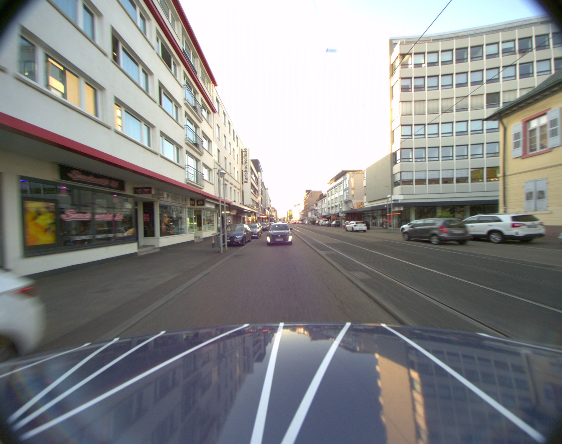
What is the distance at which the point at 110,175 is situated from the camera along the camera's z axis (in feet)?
22.7

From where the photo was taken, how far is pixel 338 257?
8.27 meters

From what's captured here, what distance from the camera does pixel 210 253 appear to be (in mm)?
10600

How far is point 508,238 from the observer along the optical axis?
1072 centimetres

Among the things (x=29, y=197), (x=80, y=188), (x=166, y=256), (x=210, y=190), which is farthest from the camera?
(x=210, y=190)

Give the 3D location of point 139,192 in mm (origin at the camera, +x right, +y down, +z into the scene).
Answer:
(-6314, -1403, 8756)

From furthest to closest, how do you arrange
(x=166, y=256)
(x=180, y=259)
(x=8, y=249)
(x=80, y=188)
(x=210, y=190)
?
(x=210, y=190)
(x=166, y=256)
(x=180, y=259)
(x=80, y=188)
(x=8, y=249)

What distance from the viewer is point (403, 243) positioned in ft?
42.1

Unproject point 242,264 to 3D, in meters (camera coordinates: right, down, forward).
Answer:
(-1.62, 1.63, 8.07)

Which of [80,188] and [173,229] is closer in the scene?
[80,188]

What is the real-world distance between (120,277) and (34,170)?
3.63m

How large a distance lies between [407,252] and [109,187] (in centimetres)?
1293

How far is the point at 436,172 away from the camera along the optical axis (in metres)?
27.0

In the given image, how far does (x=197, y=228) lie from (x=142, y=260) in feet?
26.3

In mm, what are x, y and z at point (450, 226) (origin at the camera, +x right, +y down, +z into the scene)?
(9076, 118, 10659)

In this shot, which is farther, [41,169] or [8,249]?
[41,169]

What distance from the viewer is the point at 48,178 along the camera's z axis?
568cm

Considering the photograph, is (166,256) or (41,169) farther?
(166,256)

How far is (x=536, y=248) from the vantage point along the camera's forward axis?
32.9ft

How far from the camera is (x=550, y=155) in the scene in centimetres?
1193

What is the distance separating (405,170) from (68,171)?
32.1m

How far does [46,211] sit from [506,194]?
24.7 m

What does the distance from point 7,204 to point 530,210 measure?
80.2 ft
